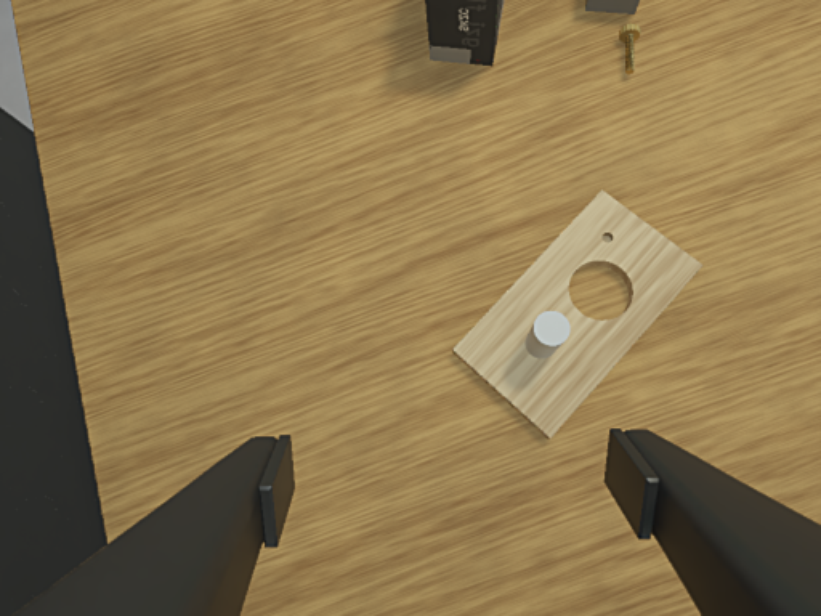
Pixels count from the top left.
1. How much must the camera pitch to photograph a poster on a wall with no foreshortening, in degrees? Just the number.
74
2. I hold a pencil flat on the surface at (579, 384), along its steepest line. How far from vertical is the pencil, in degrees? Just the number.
90
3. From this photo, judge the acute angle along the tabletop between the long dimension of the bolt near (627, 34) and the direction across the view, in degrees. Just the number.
85
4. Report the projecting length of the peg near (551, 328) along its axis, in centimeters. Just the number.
4.4
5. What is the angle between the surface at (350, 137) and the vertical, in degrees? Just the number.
90
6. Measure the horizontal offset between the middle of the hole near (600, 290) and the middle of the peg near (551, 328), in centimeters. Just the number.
5.1
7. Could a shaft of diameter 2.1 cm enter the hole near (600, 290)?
yes
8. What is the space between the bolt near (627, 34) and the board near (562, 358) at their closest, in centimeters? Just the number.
9.5
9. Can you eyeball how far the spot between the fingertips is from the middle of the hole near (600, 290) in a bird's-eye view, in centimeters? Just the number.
13.6
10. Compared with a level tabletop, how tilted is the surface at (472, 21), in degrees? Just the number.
90
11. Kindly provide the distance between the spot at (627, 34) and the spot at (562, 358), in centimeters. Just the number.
24.1
